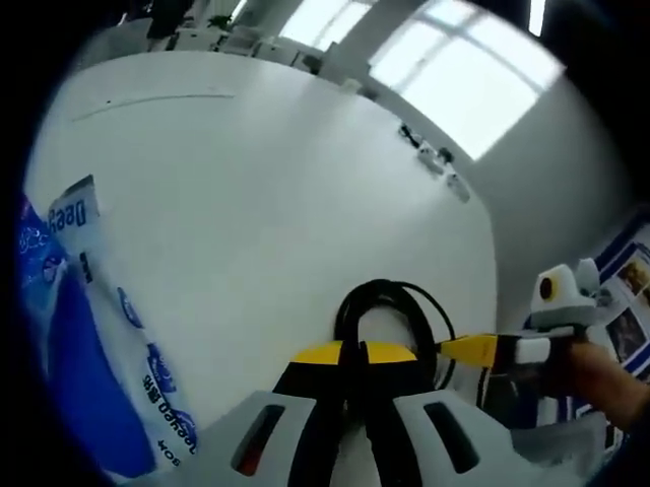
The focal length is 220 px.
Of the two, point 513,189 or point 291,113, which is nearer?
point 291,113

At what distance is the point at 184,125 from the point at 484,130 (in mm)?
2302

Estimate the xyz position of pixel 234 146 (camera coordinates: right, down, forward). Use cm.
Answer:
(-11.8, -10.9, 18.5)

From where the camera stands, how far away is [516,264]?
1731mm

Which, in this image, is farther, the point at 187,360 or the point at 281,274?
the point at 281,274

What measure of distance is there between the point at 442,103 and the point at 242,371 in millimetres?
2455

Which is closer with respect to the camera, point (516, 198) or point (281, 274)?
point (281, 274)

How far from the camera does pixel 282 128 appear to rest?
265mm

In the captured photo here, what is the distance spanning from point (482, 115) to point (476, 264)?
2.04m

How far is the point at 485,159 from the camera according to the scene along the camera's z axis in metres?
1.64

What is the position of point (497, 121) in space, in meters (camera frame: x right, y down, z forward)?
(1.460, -1.249, 1.422)

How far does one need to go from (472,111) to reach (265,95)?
2148mm

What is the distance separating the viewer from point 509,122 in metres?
1.35

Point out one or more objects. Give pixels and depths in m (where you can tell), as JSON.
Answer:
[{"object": "black coiled cable", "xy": [391, 309]}, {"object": "white table", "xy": [253, 193], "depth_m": 0.166}, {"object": "blue-and-white plastic pack", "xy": [77, 345]}]

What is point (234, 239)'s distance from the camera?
0.434 ft

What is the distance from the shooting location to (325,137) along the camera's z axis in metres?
0.32

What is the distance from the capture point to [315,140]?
29.5cm

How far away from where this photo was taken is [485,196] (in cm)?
176.4
